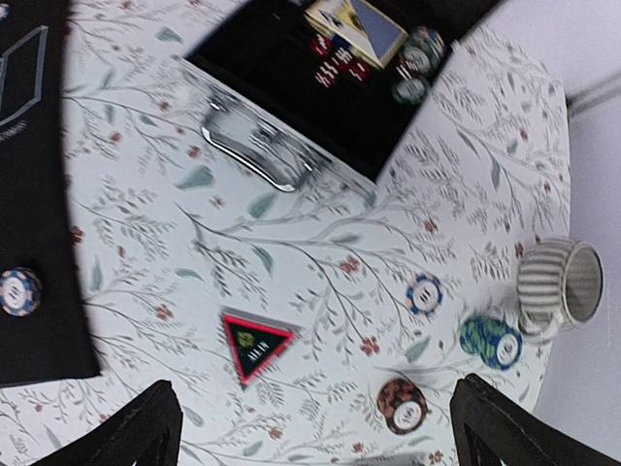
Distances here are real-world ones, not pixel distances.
* **line length pixel (574, 184) to pixel (241, 316):** 0.512 m.
* **pixel (467, 314) depth estimate:** 0.303 m.
* **deeper object, pixel (574, 184) vs pixel (149, 116):** Pixel (574, 184).
* **viewer distance to pixel (431, 308):** 0.292 m.
* **pixel (444, 254) camera depth:** 0.304 m.
